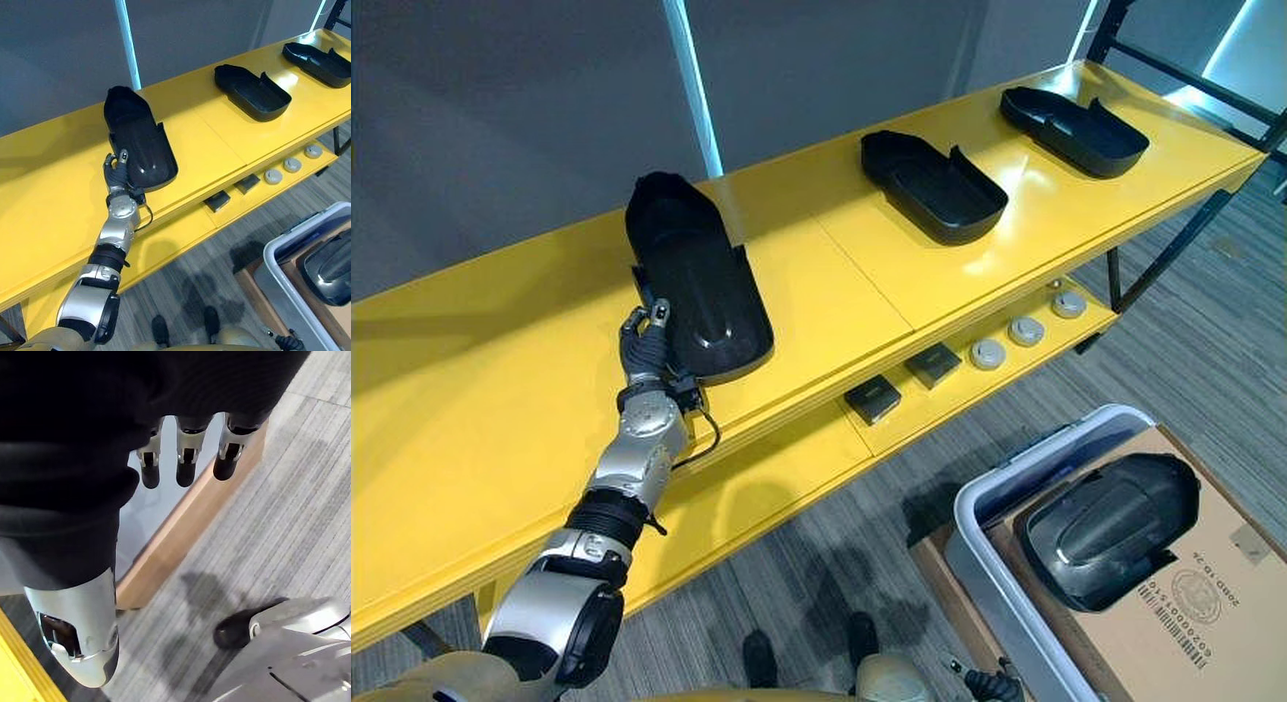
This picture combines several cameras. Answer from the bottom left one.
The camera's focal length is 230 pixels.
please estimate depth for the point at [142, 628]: ~59 centimeters.
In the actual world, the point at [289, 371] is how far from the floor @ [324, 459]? ~63 centimeters.
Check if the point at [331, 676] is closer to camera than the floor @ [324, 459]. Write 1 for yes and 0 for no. 1
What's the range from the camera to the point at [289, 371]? ~7 centimeters.
